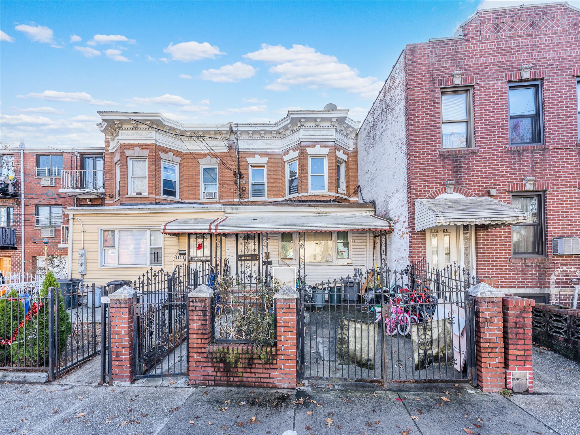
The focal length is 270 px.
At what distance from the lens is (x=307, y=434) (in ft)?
10.7

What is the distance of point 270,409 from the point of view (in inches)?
148

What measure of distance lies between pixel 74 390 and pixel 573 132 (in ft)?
41.9

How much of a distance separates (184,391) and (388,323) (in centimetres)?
432

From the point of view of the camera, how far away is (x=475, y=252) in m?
7.71

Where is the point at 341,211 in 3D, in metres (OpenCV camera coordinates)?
(2.18, -0.27, 11.50)

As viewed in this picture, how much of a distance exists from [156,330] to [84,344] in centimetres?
288

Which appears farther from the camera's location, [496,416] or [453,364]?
[453,364]

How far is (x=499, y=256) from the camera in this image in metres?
7.59

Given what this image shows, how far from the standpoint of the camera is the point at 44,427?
136 inches

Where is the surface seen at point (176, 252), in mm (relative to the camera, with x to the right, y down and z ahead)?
(-4955, 1536, 11883)

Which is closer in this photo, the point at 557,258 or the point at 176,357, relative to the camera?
the point at 176,357

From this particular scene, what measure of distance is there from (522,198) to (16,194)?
1044 inches

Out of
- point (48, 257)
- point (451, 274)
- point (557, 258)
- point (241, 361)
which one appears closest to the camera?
point (241, 361)

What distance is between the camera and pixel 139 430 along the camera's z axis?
336 centimetres

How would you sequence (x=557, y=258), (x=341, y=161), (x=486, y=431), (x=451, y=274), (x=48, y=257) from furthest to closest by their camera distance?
(x=48, y=257) > (x=341, y=161) > (x=557, y=258) > (x=451, y=274) > (x=486, y=431)

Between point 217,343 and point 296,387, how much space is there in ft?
4.75

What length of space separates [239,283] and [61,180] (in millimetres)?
19511

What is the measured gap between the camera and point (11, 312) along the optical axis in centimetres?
488

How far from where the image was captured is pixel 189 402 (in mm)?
3947

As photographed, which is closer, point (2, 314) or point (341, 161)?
point (2, 314)

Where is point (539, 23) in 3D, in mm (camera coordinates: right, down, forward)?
(7031, -5460, 7680)

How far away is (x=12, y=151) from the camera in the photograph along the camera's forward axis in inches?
712
